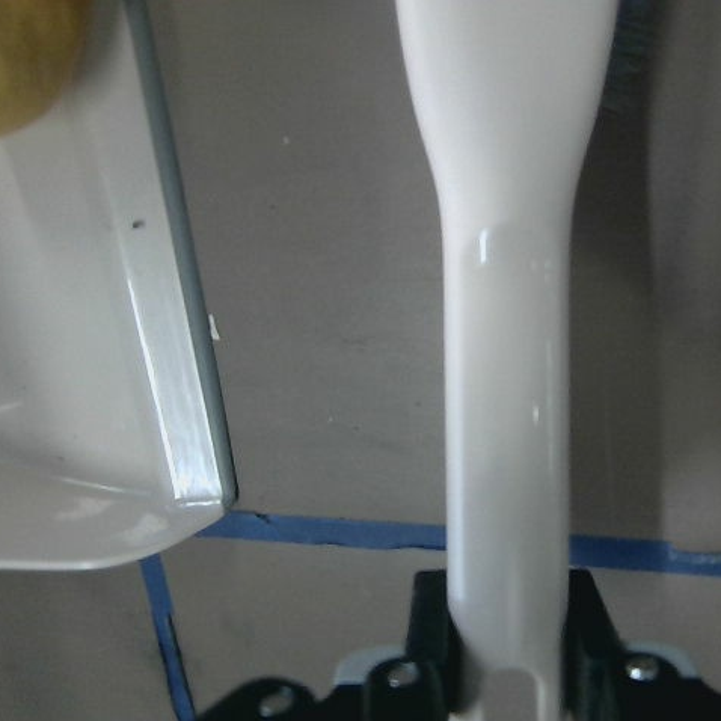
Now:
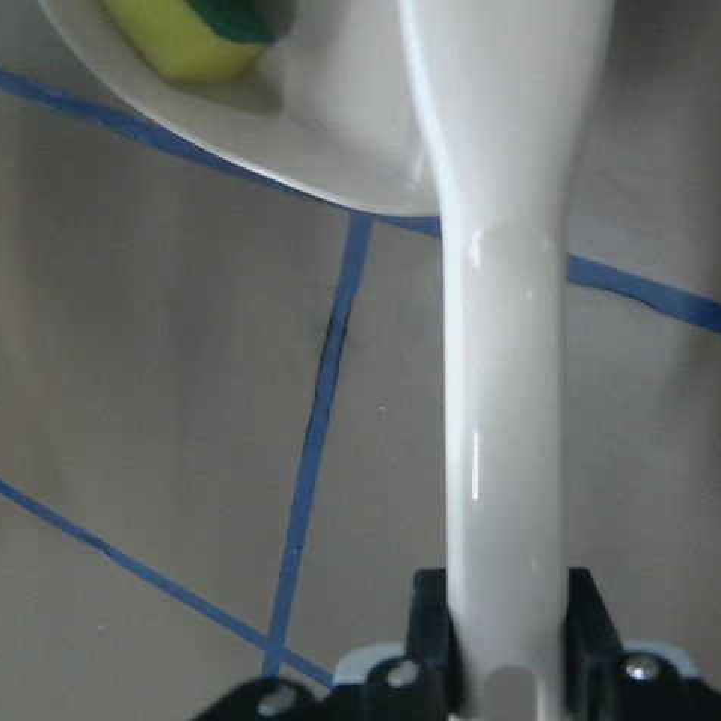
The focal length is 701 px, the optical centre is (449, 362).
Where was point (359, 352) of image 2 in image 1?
[201, 670]
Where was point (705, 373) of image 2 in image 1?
hidden
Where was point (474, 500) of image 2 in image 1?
moved
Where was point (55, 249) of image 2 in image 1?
out of view
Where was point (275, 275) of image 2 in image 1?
[88, 613]
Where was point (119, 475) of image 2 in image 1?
out of view
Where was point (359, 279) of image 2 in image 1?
[170, 597]
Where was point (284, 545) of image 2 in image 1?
out of view
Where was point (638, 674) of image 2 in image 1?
on the gripper
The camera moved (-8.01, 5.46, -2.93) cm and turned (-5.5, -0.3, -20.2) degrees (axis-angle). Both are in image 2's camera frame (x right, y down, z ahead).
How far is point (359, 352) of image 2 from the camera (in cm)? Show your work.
Same point in image 1: (201, 670)
Lens distortion: small
Without the rotation = (201, 670) rotated by (5.5, 0.3, 20.2) degrees = (136, 495)
Parallax in x = 136 − 359 = -223 px
Pixels from centre = 136 − 449 = -313 px
Depth = (focal length × move right − pixels from centre × move ahead) / parallax = (701 × (-8.01) − (-313) × (-2.93)) / (-223) = (-5615.01 − 917.09) / (-223) = -6532.1 / (-223) = 29.3 cm
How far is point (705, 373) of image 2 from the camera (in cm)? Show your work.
Same point in image 1: hidden, so can't triangulate
Estimated depth ≈ 24.0 cm
